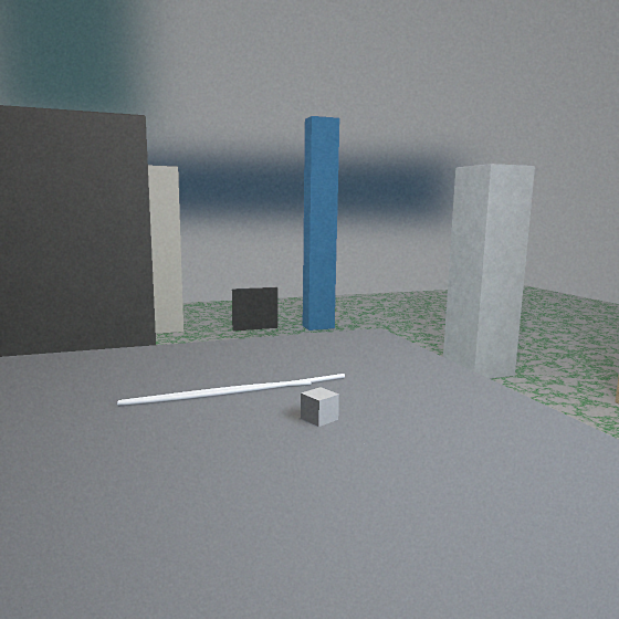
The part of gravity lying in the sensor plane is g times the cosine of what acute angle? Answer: 11 degrees
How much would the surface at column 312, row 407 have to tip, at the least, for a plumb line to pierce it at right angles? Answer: 90 degrees
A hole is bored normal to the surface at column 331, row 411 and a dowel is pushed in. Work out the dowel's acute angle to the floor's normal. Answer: 90 degrees
